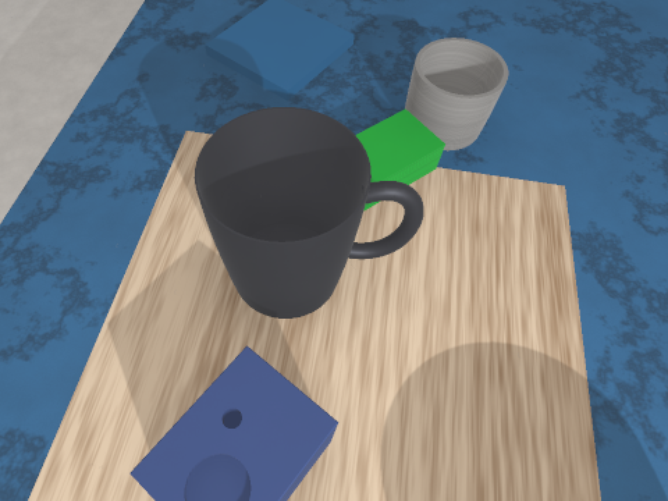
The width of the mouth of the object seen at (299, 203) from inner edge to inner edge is 8 centimetres.
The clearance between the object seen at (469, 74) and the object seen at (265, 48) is 8 centimetres.
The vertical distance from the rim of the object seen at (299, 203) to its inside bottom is 9 centimetres.
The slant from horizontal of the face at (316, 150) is 87°.
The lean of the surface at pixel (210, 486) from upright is 90°.
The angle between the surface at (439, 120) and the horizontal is 88°.
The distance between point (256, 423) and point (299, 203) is 14 centimetres.
